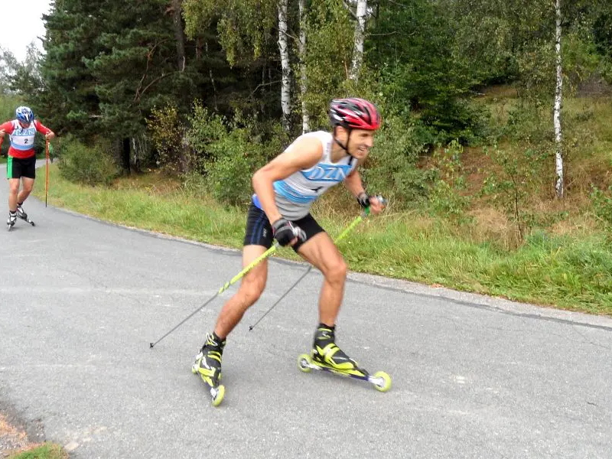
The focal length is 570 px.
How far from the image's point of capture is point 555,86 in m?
13.8

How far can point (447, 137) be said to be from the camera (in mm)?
17972

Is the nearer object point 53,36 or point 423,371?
point 423,371

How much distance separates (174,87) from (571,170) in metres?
13.6

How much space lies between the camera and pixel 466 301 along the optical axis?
5.54 m

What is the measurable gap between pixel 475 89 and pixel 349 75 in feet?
39.8

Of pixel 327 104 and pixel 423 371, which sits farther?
pixel 327 104

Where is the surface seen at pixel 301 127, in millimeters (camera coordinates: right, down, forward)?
(-162, -3270, 18251)

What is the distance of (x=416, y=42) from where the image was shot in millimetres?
20995

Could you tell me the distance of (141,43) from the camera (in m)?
20.8

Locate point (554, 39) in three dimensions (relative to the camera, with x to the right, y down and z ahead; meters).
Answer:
(5.78, -4.43, 13.43)

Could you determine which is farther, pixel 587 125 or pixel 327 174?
pixel 587 125

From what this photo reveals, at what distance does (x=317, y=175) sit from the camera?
11.8 feet

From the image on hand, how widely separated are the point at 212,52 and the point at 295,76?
6803mm

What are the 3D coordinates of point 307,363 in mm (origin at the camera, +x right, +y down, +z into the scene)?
(7, 908, 3855)

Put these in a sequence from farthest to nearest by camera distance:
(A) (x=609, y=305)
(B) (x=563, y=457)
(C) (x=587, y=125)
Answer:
(C) (x=587, y=125) > (A) (x=609, y=305) > (B) (x=563, y=457)

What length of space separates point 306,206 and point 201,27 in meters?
16.0

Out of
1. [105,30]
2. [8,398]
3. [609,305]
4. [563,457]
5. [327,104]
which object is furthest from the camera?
[105,30]

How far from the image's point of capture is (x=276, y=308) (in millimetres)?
5292

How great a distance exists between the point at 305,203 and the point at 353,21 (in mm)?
11778

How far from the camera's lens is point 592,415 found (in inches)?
128

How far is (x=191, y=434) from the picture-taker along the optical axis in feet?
9.88

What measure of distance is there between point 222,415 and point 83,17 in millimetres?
20896
